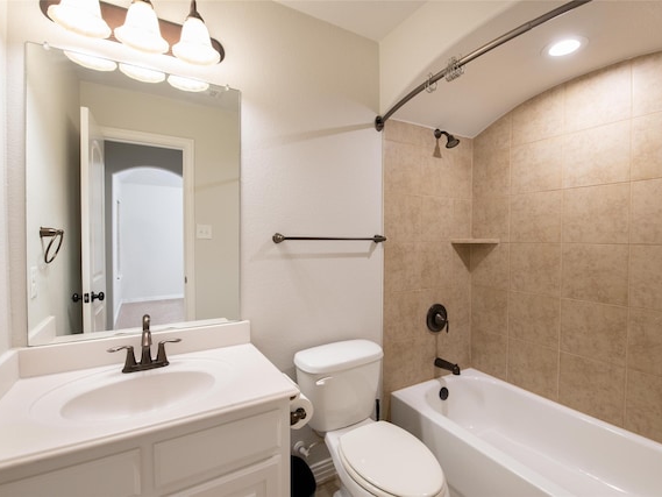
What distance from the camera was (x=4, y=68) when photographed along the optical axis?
1.05 m

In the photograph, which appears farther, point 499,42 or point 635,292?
point 635,292

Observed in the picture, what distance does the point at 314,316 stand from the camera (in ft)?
5.41

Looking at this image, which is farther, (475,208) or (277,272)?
(475,208)

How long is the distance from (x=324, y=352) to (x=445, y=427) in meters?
0.71

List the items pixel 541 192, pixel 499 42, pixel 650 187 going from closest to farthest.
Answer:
pixel 499 42 < pixel 650 187 < pixel 541 192

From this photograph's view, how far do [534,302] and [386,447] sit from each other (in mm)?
1253

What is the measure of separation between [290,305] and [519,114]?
5.97 feet

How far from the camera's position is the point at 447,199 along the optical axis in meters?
2.08

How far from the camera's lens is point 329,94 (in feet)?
5.50

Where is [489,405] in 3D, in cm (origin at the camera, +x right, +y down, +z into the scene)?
(104, 103, 200)

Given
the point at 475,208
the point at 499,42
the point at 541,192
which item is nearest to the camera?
the point at 499,42

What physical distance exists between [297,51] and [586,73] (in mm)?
1522

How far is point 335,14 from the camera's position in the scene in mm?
1597

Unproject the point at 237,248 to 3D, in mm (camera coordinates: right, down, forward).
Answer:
(-435, 0, 1457)

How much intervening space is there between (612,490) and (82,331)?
2466 millimetres

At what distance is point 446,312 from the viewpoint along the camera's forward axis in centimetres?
208

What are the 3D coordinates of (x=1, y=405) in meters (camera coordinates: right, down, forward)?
(-0.94, 0.45, 0.90)

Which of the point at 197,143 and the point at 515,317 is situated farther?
the point at 515,317

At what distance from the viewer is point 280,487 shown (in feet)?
3.28

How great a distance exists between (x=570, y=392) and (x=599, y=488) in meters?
0.42

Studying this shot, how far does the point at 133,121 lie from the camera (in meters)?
1.28

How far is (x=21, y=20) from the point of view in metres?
1.09
